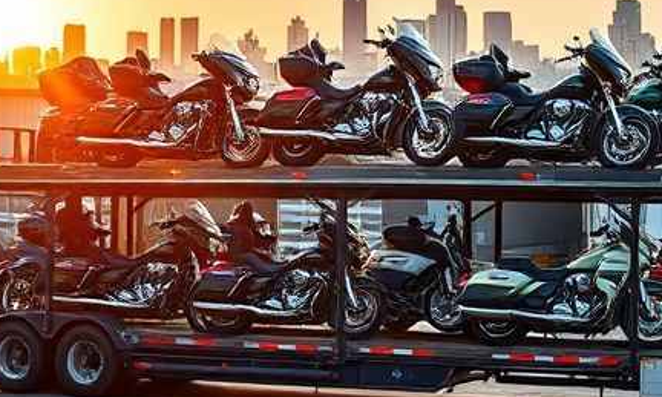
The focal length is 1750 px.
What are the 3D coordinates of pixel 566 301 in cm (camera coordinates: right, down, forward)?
(243, 106, 1793)

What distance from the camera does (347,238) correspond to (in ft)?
61.8

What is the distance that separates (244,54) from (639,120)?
5546mm

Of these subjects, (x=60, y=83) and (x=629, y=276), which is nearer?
(x=629, y=276)

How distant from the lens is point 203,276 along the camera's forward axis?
20020 mm

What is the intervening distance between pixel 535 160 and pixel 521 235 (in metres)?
13.8

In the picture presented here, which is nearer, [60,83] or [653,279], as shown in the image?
[653,279]

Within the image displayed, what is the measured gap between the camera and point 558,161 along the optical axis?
732 inches

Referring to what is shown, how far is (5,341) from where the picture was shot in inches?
824

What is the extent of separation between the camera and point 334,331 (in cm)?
1896

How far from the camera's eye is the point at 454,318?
62.0ft

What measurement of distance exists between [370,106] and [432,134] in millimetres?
1005

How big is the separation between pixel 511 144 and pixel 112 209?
6146mm

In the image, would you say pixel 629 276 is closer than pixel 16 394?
Yes

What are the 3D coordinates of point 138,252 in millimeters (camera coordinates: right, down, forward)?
(-2464, 688, 22558)

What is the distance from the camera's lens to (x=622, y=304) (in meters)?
17.4

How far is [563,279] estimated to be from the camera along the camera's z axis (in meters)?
18.0

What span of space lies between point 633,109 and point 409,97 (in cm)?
268

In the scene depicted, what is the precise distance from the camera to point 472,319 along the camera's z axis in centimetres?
1834

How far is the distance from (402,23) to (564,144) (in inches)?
98.0

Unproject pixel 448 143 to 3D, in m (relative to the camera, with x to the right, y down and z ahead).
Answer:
(1.26, -0.59, 18.76)
